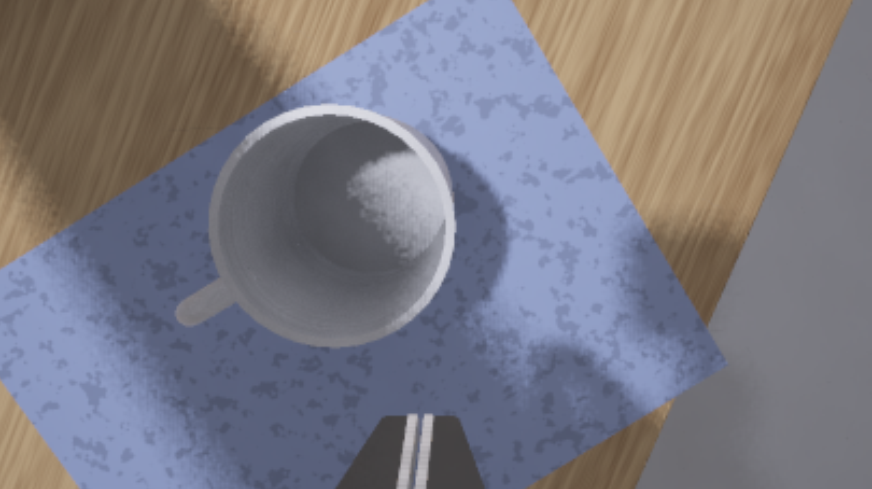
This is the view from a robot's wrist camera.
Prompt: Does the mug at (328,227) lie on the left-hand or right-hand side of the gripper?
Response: Left, that's it.

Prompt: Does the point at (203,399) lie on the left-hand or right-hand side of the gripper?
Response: Left, that's it.

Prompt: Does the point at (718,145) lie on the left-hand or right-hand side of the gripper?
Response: Right, that's it.

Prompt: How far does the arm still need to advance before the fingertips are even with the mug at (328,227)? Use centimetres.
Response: 17.9 centimetres more.

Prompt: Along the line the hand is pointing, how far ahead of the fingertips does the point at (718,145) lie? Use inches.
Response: 8.0 inches or so.

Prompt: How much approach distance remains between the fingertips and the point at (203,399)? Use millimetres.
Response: Something like 157 millimetres.

